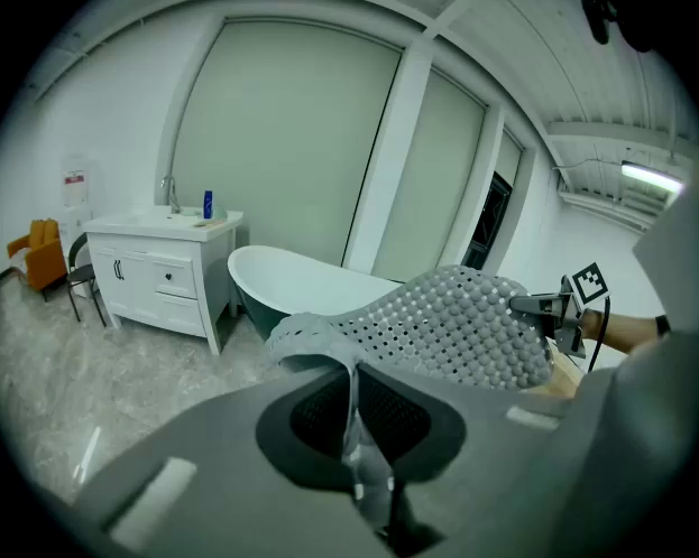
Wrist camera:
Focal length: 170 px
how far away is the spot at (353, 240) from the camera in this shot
about 124.2 centimetres
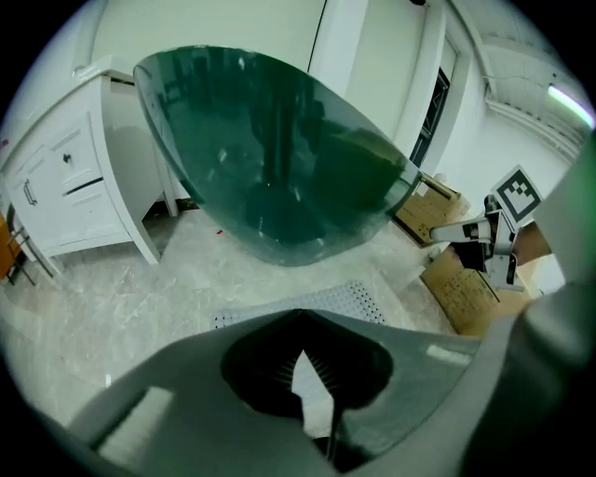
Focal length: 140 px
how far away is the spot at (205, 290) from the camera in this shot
about 45.7 centimetres
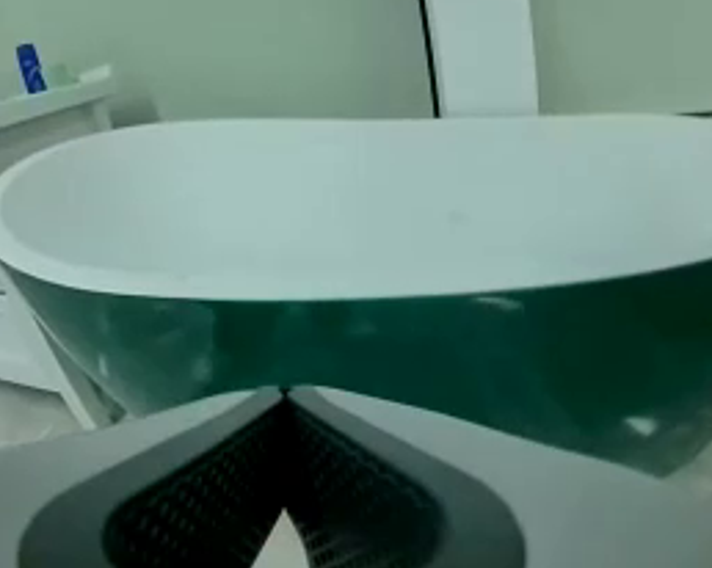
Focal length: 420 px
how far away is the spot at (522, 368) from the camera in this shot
about 34.5 centimetres
